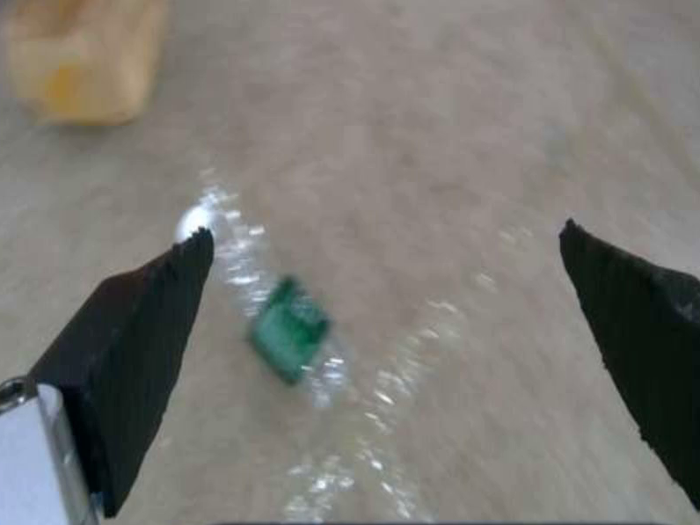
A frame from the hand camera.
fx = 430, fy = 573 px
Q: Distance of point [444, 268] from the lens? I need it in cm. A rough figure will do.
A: 49 cm
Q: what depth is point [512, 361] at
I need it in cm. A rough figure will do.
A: 48 cm
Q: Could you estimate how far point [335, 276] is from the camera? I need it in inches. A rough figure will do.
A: 18 in
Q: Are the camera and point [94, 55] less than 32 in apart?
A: yes
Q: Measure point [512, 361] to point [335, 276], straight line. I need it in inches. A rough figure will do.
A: 8 in
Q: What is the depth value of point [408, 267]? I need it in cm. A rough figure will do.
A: 48 cm
